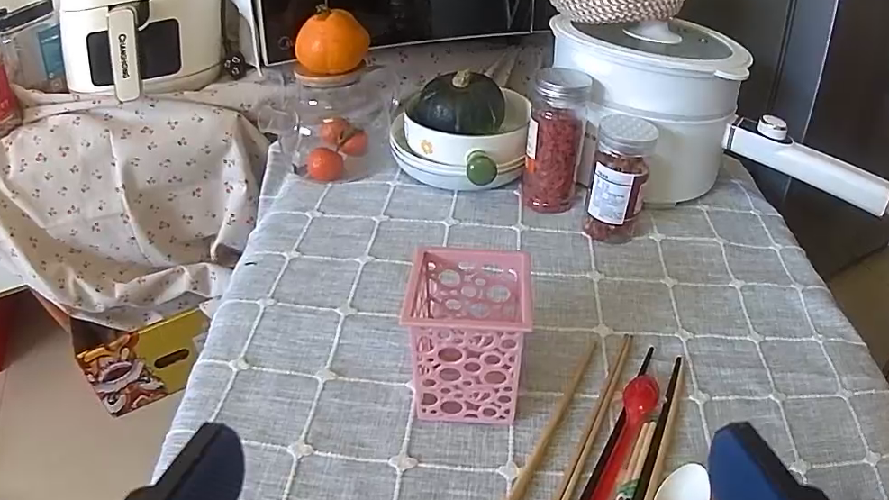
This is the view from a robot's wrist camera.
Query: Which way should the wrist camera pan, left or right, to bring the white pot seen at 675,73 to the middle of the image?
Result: Right.
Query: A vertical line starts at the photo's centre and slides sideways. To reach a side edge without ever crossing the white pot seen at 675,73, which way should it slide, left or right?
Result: Left.
